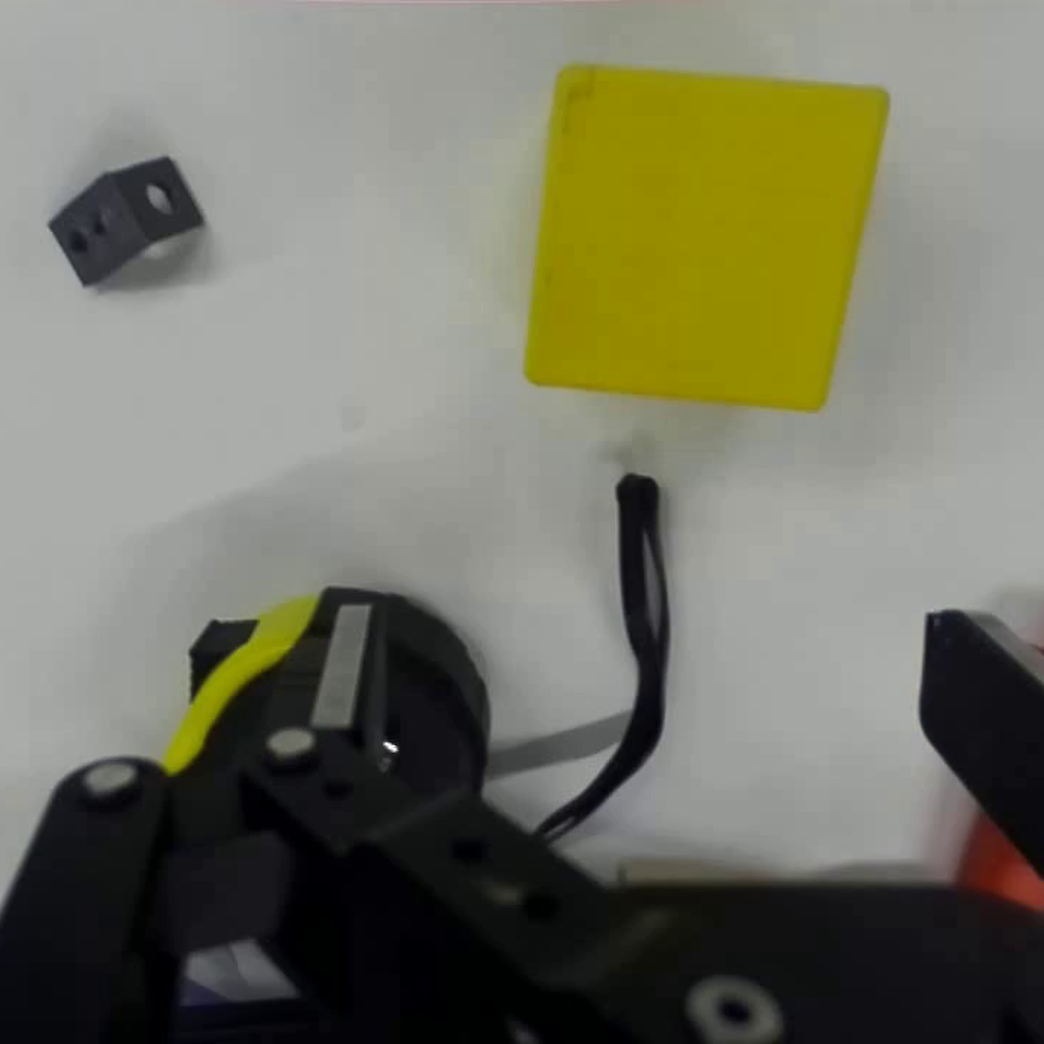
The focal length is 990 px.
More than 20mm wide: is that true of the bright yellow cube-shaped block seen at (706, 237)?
Yes
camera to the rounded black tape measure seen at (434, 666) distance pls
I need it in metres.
0.214m
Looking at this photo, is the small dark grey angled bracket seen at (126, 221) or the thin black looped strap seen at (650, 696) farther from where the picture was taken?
The thin black looped strap
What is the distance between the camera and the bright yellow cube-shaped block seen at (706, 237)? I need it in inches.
6.1in
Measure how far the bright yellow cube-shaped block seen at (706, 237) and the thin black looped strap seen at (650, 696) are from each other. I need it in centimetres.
11.3cm
